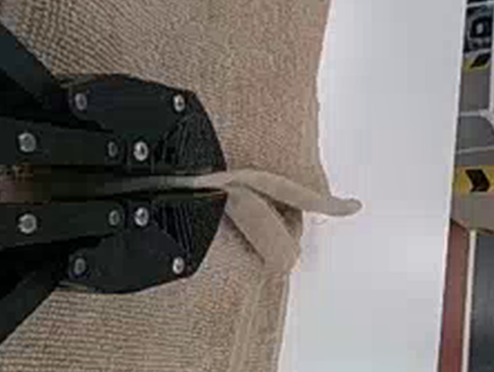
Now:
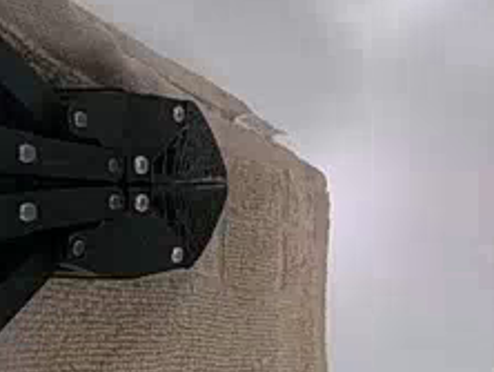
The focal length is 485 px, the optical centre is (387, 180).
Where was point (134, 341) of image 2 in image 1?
moved
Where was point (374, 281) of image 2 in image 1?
[348, 74]
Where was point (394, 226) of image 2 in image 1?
[360, 23]
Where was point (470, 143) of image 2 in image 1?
out of view
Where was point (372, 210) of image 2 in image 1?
[340, 5]
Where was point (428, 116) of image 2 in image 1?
out of view
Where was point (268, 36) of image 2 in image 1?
out of view
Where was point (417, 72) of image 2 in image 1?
out of view
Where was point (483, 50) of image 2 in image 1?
out of view
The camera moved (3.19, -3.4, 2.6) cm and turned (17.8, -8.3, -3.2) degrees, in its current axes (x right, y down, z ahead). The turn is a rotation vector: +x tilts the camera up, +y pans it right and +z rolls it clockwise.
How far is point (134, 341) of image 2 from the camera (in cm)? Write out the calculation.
Same point in image 1: it moved, so can't triangulate
Estimated depth ≈ 17.2 cm
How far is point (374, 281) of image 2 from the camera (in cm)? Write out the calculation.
Same point in image 1: (348, 74)
Lens distortion: small
With the camera's turn undone = (348, 74) rotated by (-17.8, 8.3, 3.2) degrees = (421, 227)
Disparity in y = 227 − 281 = -54 px
Pixels from centre = 227 − 180 = 47 px
Depth = (focal length × move down − pixels from centre × move ahead) / disparity = (485 × (-3.4) − 47 × 2.6) / (-54) = (-1649 − 122.2) / (-54) = -1771.2 / (-54) = 32.8 cm
